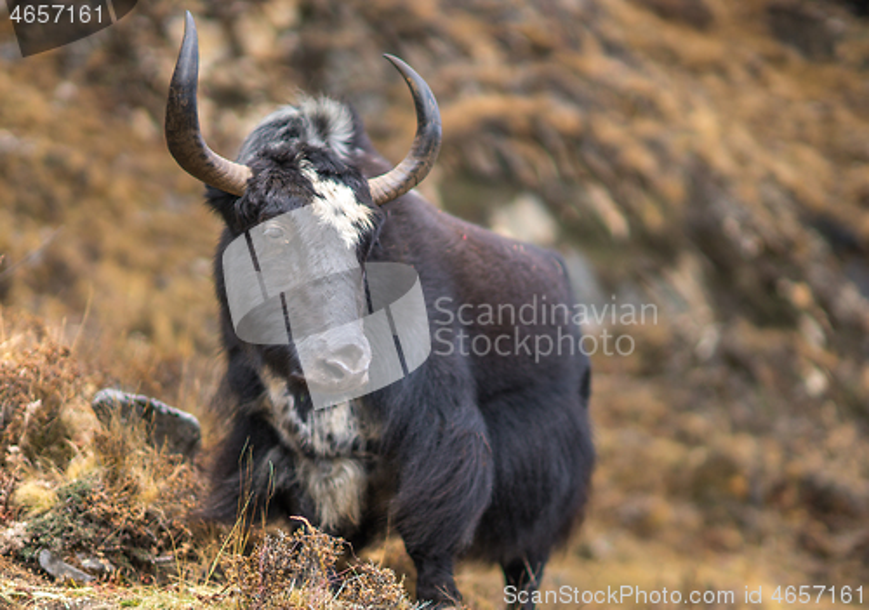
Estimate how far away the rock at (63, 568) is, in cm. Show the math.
Opposite edges: (40, 551), (92, 581)
Physical size ≈ 25.3 cm
Size in pixels = sqrt((92 - 40)^2 + (581 - 551)^2) = 60 px
Focal length ≈ 1380 px
Distance from the camera = focal length * physical size / size in pixels = 1380 * 25.3 / 60 = 581.9 cm
